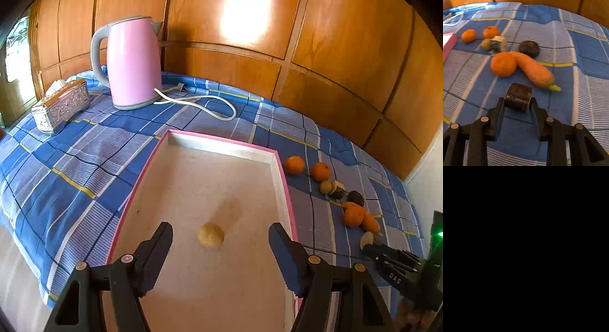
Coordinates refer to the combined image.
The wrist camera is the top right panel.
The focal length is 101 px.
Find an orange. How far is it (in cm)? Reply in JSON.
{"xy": [503, 64], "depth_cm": 15.0}
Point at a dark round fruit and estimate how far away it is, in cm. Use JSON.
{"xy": [529, 49], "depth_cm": 18.3}
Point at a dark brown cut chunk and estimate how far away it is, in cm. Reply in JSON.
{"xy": [519, 96], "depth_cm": 10.9}
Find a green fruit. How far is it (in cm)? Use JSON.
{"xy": [486, 44], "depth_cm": 19.9}
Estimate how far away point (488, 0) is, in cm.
37.5
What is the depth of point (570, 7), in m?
0.315
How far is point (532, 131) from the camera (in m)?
0.116
